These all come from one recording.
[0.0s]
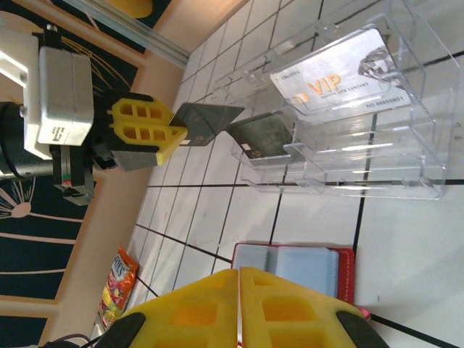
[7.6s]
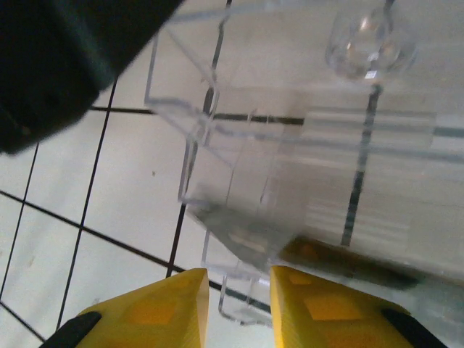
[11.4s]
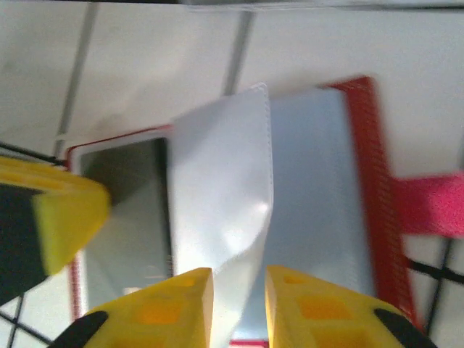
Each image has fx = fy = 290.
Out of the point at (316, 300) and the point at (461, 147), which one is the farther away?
the point at (461, 147)
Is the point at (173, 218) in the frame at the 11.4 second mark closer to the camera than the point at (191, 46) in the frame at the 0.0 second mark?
yes
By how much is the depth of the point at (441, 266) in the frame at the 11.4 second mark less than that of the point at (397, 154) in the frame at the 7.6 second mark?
2.6 centimetres
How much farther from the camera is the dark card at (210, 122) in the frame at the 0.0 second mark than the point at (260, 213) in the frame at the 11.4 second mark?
13.1 centimetres
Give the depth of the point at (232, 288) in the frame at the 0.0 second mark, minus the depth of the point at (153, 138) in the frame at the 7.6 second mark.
-13.2 centimetres
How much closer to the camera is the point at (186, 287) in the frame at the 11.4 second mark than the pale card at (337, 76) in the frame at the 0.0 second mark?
12.1 centimetres
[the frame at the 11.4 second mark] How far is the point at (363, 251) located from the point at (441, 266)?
2.8 centimetres
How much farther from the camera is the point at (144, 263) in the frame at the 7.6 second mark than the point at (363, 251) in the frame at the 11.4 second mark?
8.7 centimetres
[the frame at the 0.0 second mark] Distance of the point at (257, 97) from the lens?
43.0 centimetres
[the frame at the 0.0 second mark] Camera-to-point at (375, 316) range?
20.0 centimetres
